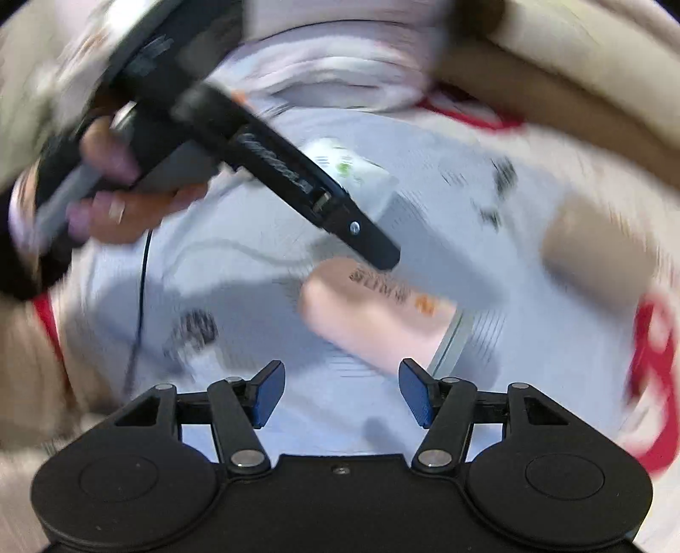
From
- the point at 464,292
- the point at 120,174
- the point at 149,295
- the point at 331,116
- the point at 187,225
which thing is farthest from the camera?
the point at 331,116

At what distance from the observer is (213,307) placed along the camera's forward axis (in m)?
0.28

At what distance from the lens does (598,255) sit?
0.20m

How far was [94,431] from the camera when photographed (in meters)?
0.05

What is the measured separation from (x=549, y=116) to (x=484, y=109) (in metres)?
0.11

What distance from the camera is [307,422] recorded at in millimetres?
225

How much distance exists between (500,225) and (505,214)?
1.9cm

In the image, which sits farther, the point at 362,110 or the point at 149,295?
the point at 362,110

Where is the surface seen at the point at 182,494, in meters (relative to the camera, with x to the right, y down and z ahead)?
(-0.028, 0.035, 0.043)

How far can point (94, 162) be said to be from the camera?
0.10 m

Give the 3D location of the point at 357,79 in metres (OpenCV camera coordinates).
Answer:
(0.025, -0.301, 0.367)

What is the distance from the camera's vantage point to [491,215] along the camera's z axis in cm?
29.6

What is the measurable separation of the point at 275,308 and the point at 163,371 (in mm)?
122

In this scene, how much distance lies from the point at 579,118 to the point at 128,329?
26.48 inches

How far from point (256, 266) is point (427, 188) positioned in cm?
19.6

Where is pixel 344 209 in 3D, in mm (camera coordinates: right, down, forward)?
(2, -36, 128)

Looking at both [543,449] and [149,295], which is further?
[149,295]

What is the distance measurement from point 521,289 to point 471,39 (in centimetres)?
43.0

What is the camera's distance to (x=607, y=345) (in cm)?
21.8

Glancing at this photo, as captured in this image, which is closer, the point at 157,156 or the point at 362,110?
the point at 157,156

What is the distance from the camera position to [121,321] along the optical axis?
11.13 inches

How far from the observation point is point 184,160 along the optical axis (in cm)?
12.8

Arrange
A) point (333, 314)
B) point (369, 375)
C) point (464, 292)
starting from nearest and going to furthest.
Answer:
1. point (333, 314)
2. point (369, 375)
3. point (464, 292)
